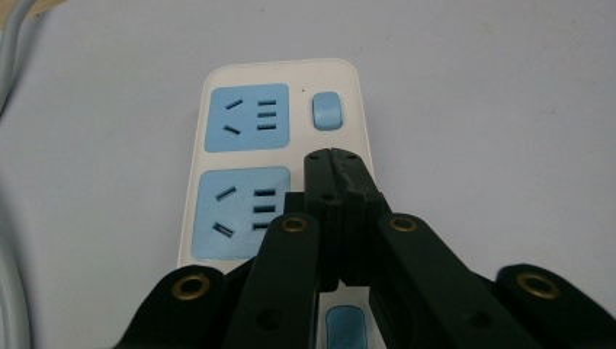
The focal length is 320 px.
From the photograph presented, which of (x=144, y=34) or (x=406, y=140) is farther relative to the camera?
(x=144, y=34)

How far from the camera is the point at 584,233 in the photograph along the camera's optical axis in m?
0.13

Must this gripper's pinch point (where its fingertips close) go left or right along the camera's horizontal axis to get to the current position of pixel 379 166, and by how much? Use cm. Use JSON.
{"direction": "right", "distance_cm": 2.4}

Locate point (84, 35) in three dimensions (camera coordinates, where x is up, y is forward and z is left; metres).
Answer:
(0.092, 0.207, 0.148)

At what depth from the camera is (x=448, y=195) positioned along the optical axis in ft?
0.47

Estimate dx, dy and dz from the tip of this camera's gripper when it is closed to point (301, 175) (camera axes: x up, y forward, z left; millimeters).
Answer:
(2, 6, 12)

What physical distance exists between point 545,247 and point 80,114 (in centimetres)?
24.0

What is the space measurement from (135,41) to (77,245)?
5.23 inches

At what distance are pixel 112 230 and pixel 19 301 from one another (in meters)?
0.04

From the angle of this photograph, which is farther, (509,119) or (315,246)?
(509,119)

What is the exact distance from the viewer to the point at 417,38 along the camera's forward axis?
189 millimetres

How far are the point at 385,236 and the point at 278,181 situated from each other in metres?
0.06

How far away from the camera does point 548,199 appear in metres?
0.14

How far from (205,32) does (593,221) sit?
22.8 cm

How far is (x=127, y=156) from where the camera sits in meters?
0.16

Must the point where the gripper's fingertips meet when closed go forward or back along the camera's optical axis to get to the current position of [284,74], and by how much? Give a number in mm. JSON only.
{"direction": "forward", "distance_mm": 31}

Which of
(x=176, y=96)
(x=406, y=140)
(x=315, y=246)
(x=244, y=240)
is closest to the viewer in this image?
(x=315, y=246)

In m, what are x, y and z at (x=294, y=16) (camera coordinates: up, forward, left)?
(0.103, 0.204, 0.009)

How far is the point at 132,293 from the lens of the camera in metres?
0.13

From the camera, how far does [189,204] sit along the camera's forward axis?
0.379 ft

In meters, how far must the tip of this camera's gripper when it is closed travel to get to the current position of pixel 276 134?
0.03

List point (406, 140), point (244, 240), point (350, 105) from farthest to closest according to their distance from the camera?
point (406, 140) → point (350, 105) → point (244, 240)

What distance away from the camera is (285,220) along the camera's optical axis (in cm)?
7.4

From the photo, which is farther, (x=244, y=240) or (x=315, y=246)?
(x=244, y=240)

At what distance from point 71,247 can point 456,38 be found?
0.757 ft

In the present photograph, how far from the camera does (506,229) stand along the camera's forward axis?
0.13m

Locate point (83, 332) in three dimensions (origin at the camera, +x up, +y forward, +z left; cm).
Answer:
(-6.2, 12.4, 8.9)
